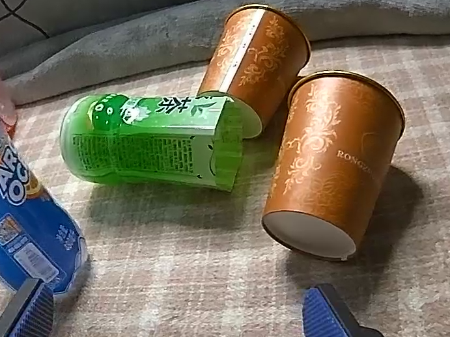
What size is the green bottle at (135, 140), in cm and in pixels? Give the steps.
Actual size ~ 12.2 cm
Edge pixels: (60, 138), (240, 144)
Size in the image = sqrt((240 - 60)**2 + (144 - 138)**2) = 180 px
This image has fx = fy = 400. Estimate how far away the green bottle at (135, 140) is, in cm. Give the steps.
Depth = focal length * actual size / size in the image = 400 * 12.2 / 180 = 27.1 cm
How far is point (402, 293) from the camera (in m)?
0.176
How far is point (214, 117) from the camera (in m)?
0.231
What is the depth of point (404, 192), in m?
0.213
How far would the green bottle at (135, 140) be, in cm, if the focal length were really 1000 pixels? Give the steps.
Depth = focal length * actual size / size in the image = 1000 * 12.2 / 180 = 67.8 cm
